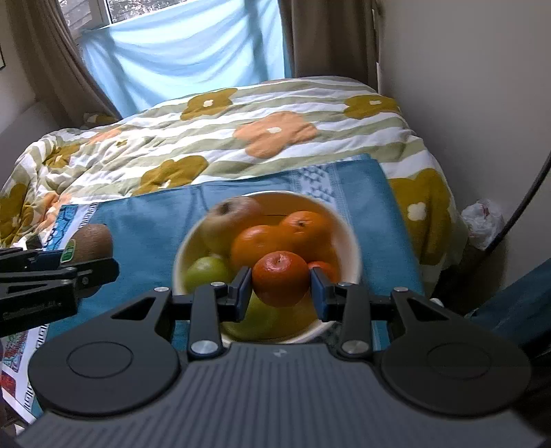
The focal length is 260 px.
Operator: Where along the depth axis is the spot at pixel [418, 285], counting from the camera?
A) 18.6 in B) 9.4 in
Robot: B
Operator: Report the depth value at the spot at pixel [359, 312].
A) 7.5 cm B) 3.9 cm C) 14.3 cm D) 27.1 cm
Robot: A
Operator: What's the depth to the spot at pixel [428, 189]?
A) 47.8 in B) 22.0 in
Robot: B
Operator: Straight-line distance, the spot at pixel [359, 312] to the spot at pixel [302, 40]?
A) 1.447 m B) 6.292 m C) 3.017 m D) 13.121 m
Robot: A
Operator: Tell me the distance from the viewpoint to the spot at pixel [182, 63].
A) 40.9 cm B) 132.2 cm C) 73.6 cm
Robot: B
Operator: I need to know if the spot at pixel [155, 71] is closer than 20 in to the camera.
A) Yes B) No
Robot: B
